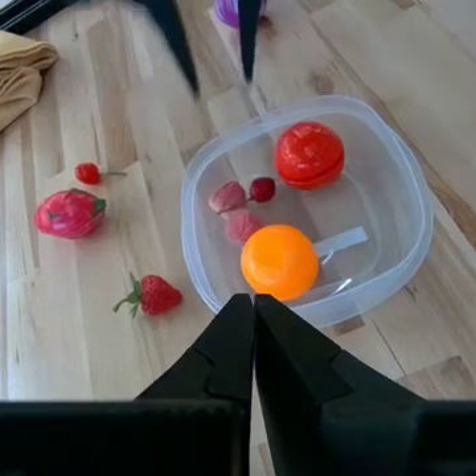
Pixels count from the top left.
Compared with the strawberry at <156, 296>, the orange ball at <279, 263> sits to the right in the photo.
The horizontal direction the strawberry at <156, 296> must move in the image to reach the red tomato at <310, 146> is right.
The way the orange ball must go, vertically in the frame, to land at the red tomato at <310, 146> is up.
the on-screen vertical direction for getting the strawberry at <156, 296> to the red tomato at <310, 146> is up
